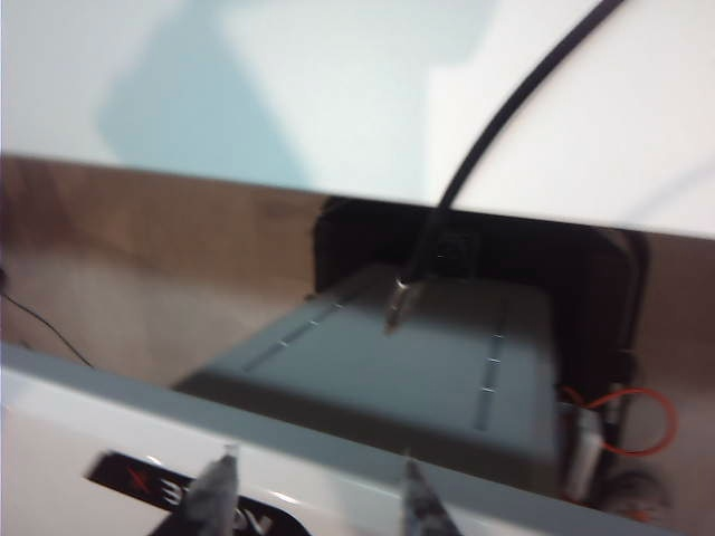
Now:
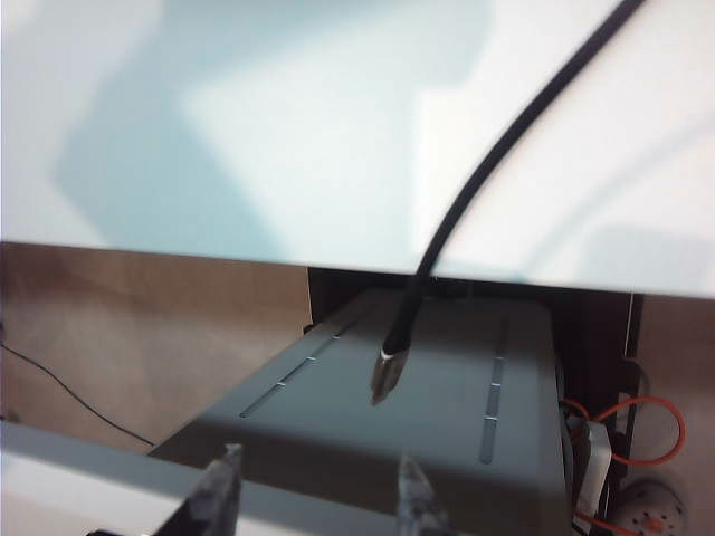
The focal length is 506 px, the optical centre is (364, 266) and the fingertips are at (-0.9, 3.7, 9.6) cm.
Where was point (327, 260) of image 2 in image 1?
[351, 189]
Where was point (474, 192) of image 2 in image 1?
[493, 136]
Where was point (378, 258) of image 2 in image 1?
[398, 191]
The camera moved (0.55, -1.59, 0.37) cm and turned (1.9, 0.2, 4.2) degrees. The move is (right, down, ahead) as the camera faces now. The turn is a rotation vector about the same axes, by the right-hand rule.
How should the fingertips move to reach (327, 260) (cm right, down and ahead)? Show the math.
Same point in image 1: (351, 189)
Lens distortion: small
Without the rotation = (351, 189) rotated by (-1.9, -0.2, -4.2) degrees = (344, 207)
Shift in y = 207 - 260 = -53 px
Pixels from centre = 207 - 266 = -59 px
Depth = (focal length · move down - pixels from centre · move ahead) / shift = (506 · (-1.59) - (-59) · 0.37) / (-53) = (-804.54 - (-21.83)) / (-53) = -782.71 / (-53) = 14.8 cm
Right of the camera = (x - centre x) · depth / focal length = (327 - 364) · 14.8 / 506 = -1.1 cm
Down from the camera = (y - centre y) · depth / focal length = (260 - 266) · 14.8 / 506 = -0.2 cm
Offset = (right, down, depth) - fingertips = (-1.1, -0.2, 14.8) - (-0.9, 3.7, 9.6) = (-0.2, -3.9, 5.2) cm
Between the fingers? no
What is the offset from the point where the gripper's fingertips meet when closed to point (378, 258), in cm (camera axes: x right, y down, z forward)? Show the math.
Same point in image 1: (398, 191)
Lens distortion: small
Without the rotation = (398, 191) rotated by (-1.9, -0.2, -4.2) degrees = (391, 206)
Shift in y = 206 - 258 = -52 px
Pixels from centre = 206 - 266 = -60 px
Depth = (focal length · move down - pixels from centre · move ahead) / shift = (506 · (-1.59) - (-60) · 0.37) / (-52) = (-804.54 - (-22.2)) / (-52) = -782.34 / (-52) = 15.0 cm
Right of the camera = (x - centre x) · depth / focal length = (378 - 364) · 15.0 / 506 = 0.4 cm
Down from the camera = (y - centre y) · depth / focal length = (258 - 266) · 15.0 / 506 = -0.2 cm
Offset = (right, down, depth) - fingertips = (0.4, -0.2, 15.0) - (-0.9, 3.7, 9.6) = (1.3, -3.9, 5.4) cm
Between the fingers? no
